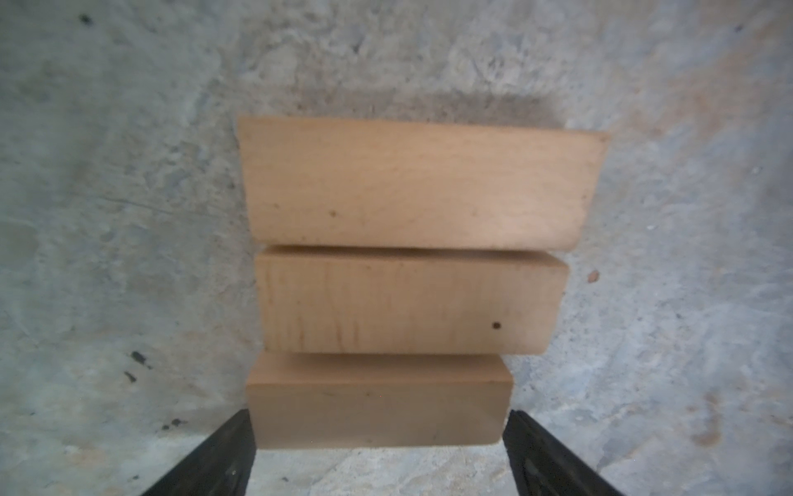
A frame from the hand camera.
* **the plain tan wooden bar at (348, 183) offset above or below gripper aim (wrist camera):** 0.076 meters up
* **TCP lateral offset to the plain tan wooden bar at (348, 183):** 0.006 meters to the left
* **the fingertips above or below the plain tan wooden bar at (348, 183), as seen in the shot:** below
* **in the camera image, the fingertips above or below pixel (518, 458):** above
